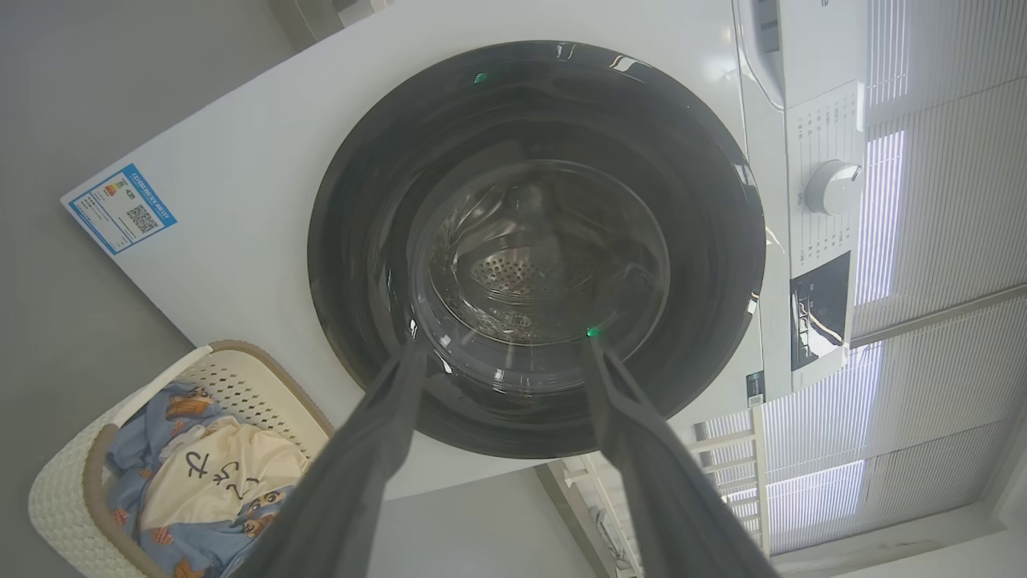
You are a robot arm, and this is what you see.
How much is the width of the dial seen at (832, 187)? Answer in a sentence. Answer: The span of the dial seen at (832, 187) from edge to edge is 5.6 centimeters.
Estimate the distance between the camera and the white washing machine seen at (318, 223). Answer in a sentence. Answer: Measured from the camera, the white washing machine seen at (318, 223) is 38.2 centimeters away.
Which of the cream basket seen at (237, 372) and the dial seen at (832, 187) is the camera farther from? Answer in a sentence. Answer: Of the pair the cream basket seen at (237, 372) and the dial seen at (832, 187), the one farther out is the cream basket.
Find the real distance, not the image one, between the white washing machine seen at (318, 223) and the blue label sticker seen at (123, 211). Reply in plain English. Answer: Straight-line distance, the white washing machine seen at (318, 223) to the blue label sticker seen at (123, 211): 23.2 centimeters.
